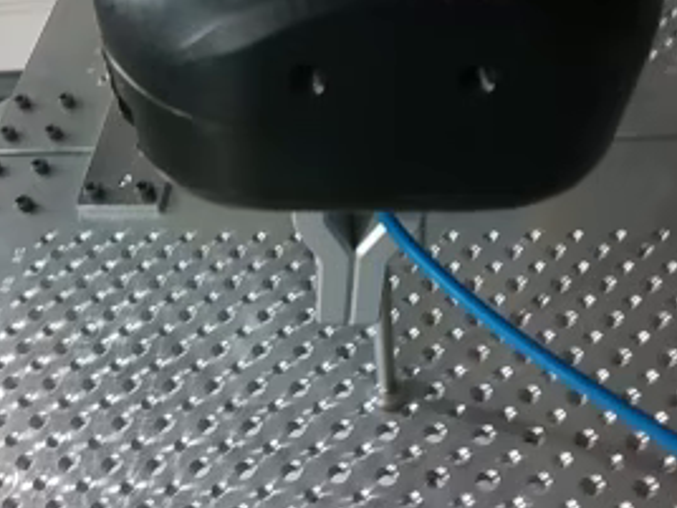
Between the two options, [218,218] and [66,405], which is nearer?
[66,405]

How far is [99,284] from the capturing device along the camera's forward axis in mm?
395

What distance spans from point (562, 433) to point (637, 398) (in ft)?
0.121

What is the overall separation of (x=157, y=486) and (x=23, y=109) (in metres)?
0.286

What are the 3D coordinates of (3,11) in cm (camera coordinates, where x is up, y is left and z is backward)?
(58.3, 80.5, -182.1)

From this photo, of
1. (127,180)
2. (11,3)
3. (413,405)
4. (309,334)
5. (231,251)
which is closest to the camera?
(413,405)

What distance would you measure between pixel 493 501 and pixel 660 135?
0.231 meters

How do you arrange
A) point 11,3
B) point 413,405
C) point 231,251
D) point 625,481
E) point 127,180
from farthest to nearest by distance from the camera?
point 11,3, point 127,180, point 231,251, point 413,405, point 625,481

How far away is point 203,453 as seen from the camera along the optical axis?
13.04 inches

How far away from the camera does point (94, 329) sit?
14.89 inches

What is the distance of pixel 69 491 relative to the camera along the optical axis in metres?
0.324

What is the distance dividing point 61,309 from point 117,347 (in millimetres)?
42

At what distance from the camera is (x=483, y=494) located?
31.1cm

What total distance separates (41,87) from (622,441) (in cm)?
41.0

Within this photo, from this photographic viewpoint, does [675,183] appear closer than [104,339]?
No

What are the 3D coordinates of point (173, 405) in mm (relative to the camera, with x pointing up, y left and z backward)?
(-70, 76, -347)

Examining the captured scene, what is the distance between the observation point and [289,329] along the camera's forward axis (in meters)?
0.370

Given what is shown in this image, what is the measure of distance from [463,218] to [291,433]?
0.475ft

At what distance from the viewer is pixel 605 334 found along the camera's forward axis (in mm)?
352

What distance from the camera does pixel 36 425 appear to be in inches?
13.70

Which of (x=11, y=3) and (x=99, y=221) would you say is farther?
(x=11, y=3)

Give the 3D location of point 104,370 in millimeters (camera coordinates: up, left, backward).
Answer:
(-56, 112, -362)

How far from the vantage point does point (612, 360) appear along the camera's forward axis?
0.347 metres
